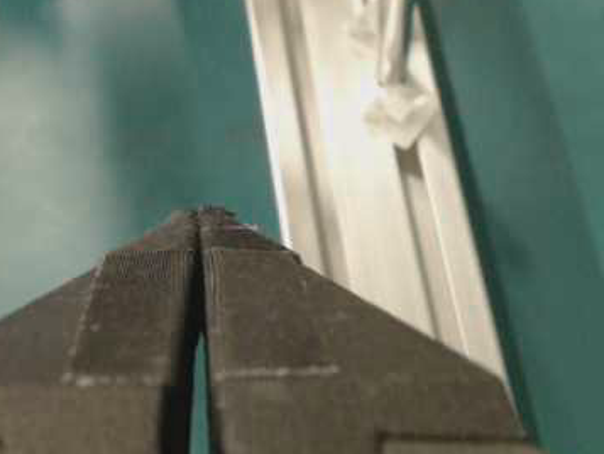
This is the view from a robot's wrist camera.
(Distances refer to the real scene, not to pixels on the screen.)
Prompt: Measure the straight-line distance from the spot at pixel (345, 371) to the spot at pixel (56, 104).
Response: Close to 339 mm.

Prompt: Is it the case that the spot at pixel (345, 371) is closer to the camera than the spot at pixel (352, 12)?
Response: Yes.

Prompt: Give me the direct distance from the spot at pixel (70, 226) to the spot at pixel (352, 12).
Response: Best guess: 129 mm.

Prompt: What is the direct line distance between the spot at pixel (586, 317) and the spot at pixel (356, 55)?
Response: Straight line: 120 mm.

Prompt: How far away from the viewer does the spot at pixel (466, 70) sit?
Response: That's 414 mm.

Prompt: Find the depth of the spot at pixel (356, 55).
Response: It's 395 mm away.

